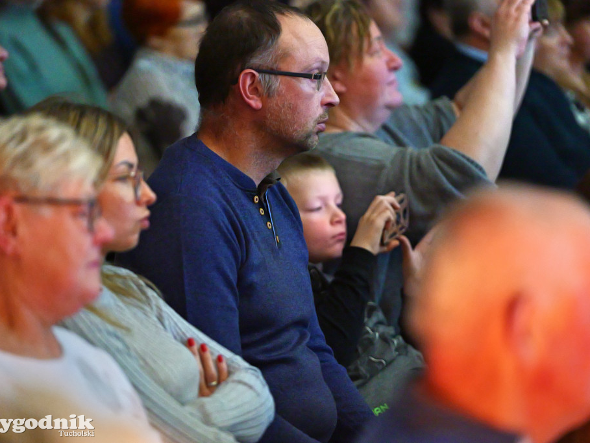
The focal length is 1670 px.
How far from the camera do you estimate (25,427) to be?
2.11 m

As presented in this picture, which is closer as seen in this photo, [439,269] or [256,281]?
[439,269]

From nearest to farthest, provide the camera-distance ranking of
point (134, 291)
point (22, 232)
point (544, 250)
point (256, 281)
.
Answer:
point (544, 250), point (22, 232), point (134, 291), point (256, 281)

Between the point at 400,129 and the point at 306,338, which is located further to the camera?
the point at 400,129

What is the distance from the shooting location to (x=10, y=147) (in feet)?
7.09

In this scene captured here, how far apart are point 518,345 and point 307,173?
2.48 meters

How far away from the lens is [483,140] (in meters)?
4.50

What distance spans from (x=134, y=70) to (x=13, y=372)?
3.92 m

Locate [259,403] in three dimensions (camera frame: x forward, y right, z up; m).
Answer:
(2.62, -0.05, -0.28)

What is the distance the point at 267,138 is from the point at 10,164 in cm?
131

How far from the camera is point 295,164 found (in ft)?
13.9

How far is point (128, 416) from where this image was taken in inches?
86.6

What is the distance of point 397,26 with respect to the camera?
6.81m

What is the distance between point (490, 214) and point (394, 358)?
2331 millimetres

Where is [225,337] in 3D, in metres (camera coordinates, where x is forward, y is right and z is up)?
(2.94, -0.12, -0.20)

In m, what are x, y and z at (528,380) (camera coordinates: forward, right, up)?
(1.78, 0.25, -0.17)

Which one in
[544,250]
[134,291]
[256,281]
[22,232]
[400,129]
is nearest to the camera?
[544,250]

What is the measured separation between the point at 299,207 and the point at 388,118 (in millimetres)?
1225

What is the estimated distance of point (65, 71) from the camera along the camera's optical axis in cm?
596

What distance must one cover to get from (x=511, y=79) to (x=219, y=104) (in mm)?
1454

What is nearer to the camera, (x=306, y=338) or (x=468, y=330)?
(x=468, y=330)

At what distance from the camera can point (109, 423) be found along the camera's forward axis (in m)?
2.16

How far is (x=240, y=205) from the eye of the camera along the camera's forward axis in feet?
10.5
